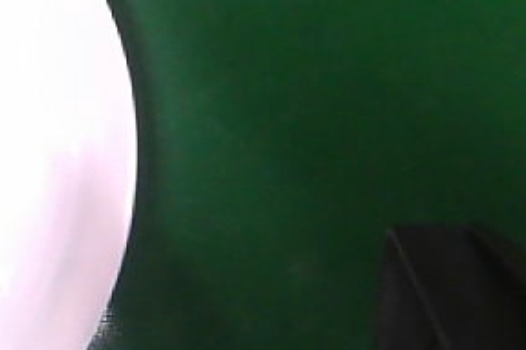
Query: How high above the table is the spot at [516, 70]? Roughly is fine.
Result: It's 0 mm up.
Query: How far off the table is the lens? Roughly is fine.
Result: The camera is at 233 mm.
